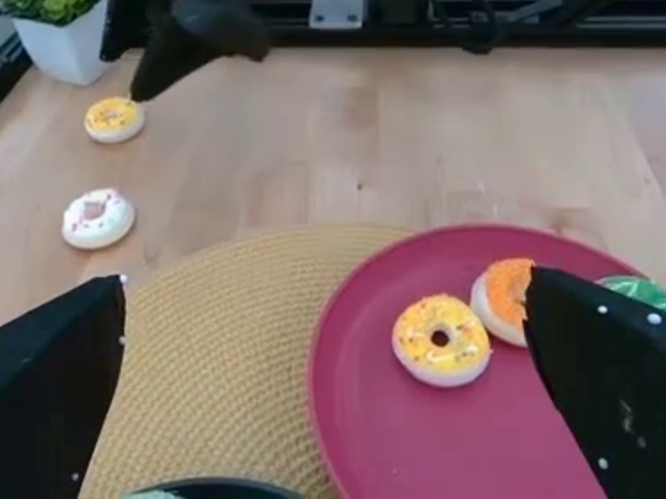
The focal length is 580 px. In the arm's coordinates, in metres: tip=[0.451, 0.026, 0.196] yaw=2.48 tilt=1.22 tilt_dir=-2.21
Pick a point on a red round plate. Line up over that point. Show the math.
Red round plate: at (418, 439)
Going straight down, the gripper lands: below the image
Gap right in the image ≈ 0.047 m
Gap up in the image ≈ 0.058 m
Image right, in the arm's axes = (cos(yaw), sin(yaw)) = (cos(2.48), sin(2.48)) = (-0.789, 0.614)
Image up, in the arm's axes = (-sin(yaw), cos(yaw)) = (-0.614, -0.789)
Move = gap right · image right + gap up · image up = 0.047 · (-0.789, 0.614) + 0.058 · (-0.614, -0.789) = (-0.073, -0.017) m
New position = tip + move = (0.451, 0.026) + (-0.073, -0.017) = (0.378, 0.009) m
Distance to move = √((-0.073)² + (-0.017)²) = 0.075 m
Lined up to begin with (within 0.02 m)? 0.075 ≥ 0.02, so no
